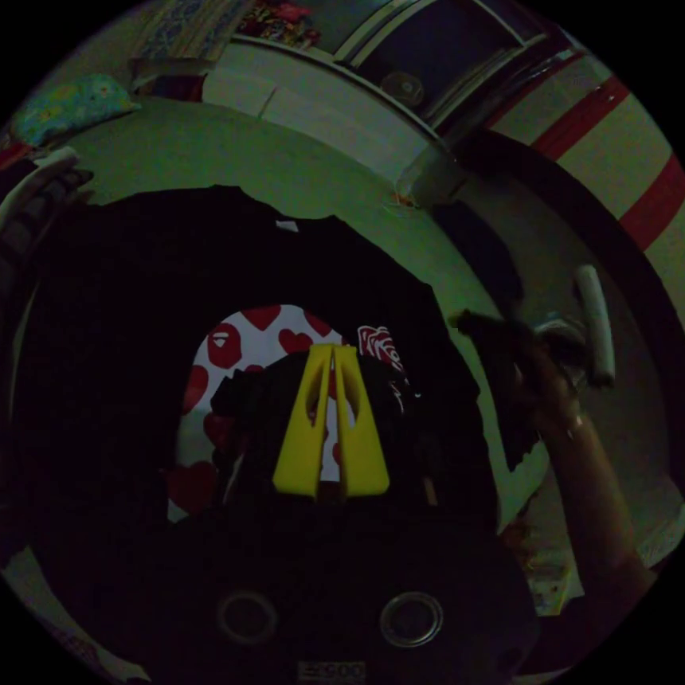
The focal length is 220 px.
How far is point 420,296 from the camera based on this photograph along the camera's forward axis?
55.5 cm

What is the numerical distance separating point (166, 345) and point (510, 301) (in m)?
1.82

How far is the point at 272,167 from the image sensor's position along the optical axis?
0.58m

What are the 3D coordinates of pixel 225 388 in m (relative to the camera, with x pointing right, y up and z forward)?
(-0.133, -0.050, 0.227)

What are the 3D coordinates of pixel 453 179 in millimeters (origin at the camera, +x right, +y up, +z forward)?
(1047, 1553, 1655)

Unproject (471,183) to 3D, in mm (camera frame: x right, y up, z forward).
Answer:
(1224, 1535, 1632)

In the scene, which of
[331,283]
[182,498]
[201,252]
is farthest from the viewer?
[331,283]

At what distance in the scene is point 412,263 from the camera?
69.9 centimetres

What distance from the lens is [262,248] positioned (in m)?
0.35

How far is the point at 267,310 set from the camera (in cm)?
30.6

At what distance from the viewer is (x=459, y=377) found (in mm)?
452

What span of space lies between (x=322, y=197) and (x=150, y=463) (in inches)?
29.80

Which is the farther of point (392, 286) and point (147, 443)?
point (392, 286)

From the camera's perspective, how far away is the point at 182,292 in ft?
0.79

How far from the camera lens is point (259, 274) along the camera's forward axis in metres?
0.33

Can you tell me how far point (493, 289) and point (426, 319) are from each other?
1.25 meters

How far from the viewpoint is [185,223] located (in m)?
0.29

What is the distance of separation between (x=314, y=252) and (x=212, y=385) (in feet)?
1.03

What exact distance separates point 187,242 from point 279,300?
17.7cm

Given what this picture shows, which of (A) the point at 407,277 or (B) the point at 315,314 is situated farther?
(A) the point at 407,277

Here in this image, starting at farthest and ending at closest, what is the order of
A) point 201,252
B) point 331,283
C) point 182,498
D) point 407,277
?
point 407,277
point 331,283
point 201,252
point 182,498

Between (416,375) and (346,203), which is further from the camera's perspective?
(346,203)

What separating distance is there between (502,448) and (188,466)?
2.346 feet
